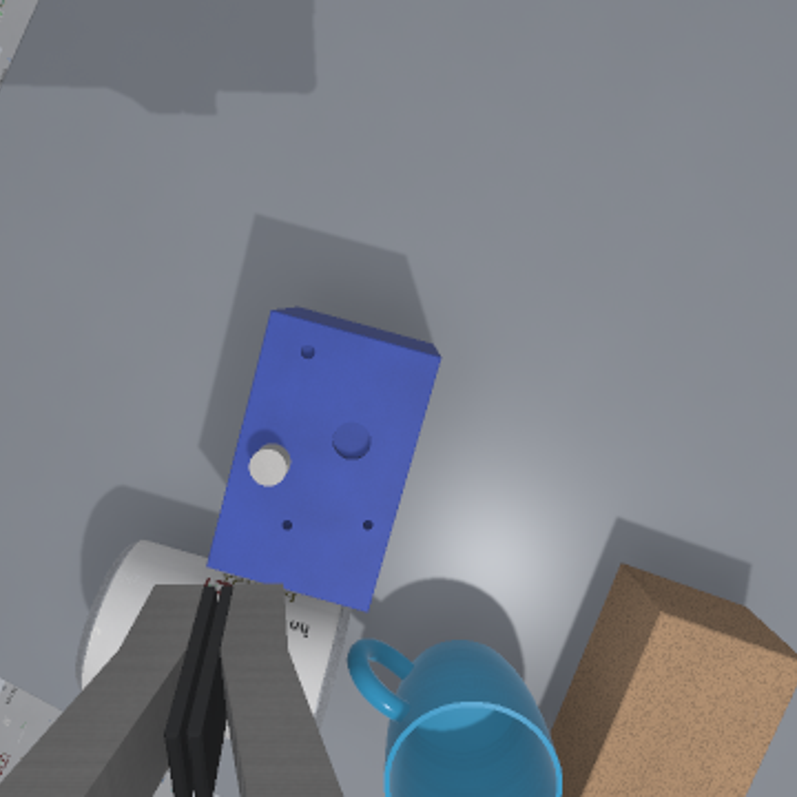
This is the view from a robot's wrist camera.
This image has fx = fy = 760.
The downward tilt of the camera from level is 82 deg.
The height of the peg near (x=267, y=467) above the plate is 0.01 m.
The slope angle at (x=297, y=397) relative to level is 0 deg.
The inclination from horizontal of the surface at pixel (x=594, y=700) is 90 deg.
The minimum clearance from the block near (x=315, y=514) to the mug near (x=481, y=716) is 0.03 m.
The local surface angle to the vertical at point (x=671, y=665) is 90 deg.
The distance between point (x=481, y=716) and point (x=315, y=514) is 0.17 m.
